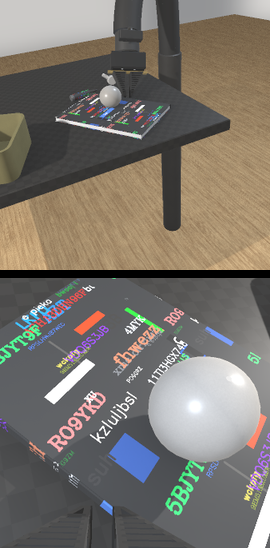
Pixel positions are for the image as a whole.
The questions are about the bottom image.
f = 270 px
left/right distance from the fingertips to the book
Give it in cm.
right by 0.5 cm

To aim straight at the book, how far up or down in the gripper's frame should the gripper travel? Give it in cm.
up by 3.1 cm

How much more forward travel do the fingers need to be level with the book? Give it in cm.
2.2 cm

